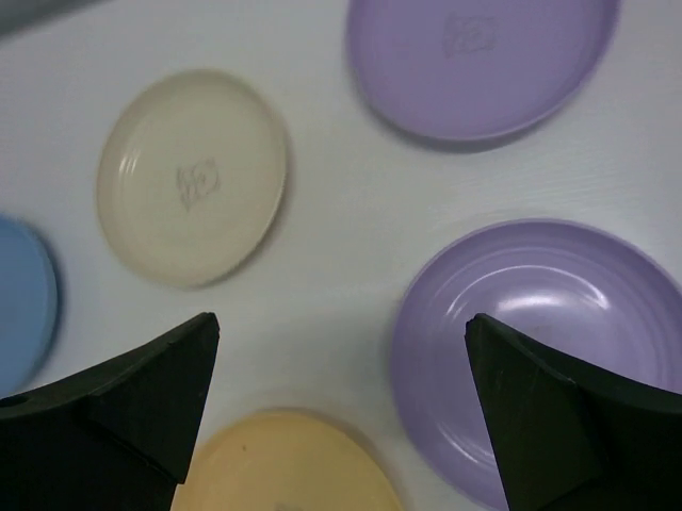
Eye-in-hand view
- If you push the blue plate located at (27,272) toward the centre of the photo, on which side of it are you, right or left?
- Left
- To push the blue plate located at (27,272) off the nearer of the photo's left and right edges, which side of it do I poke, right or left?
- Right
